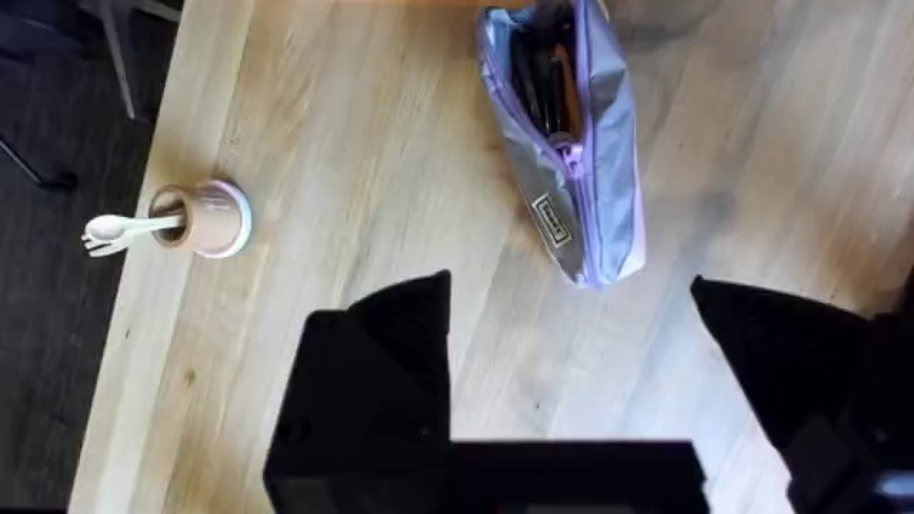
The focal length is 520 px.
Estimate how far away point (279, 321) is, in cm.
53.2
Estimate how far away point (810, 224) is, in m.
0.393
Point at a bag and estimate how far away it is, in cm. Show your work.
Location: (586, 143)
Endpoints: (507, 159), (634, 118)
Apparent size = √((634 − 507)² + (159 − 118)²) = 133 px
Physical size ≈ 9.5 cm
Depth = focal length × physical size ÷ apparent size = 520 × 9.5 ÷ 133 = 37.1 cm
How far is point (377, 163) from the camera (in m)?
0.497
